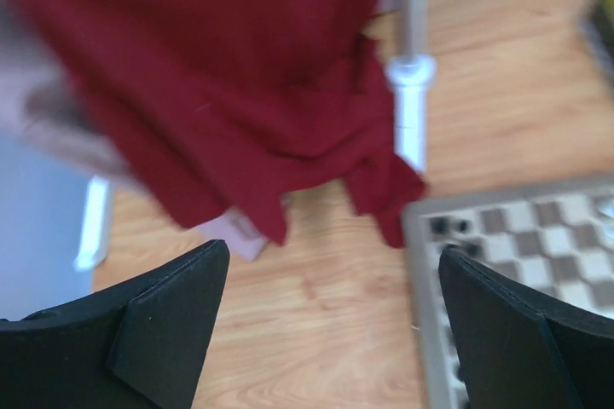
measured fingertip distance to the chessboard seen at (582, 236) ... 36.1 centimeters
